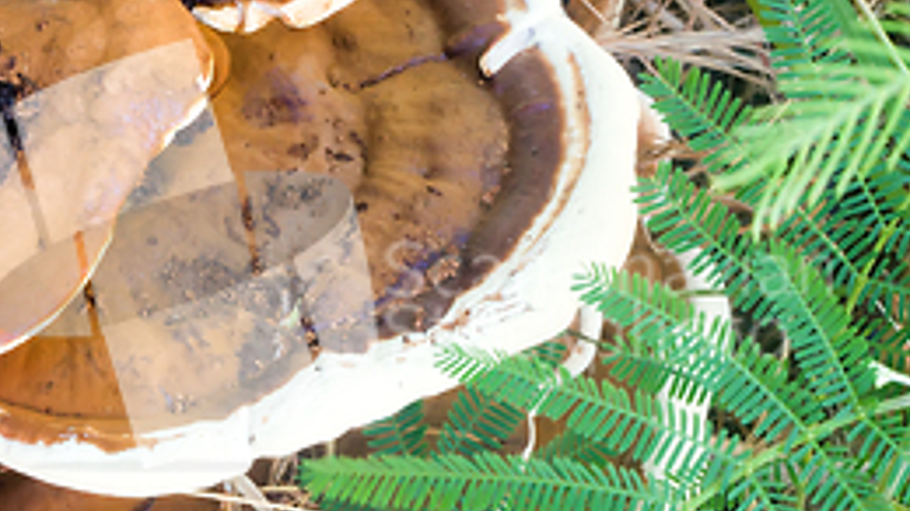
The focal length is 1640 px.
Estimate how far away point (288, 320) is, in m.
0.457
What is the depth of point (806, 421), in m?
0.401
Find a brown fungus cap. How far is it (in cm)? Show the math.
Pixel: (421, 232)
Edges: (8, 463), (596, 50)
Apparent size = sqrt((596 - 8)^2 + (463 - 50)^2) = 719 px
True size: about 20.5 cm
Distance = focal length * true size / apparent size = 1640 * 20.5 / 719 = 46.8 cm
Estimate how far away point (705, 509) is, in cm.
39.7
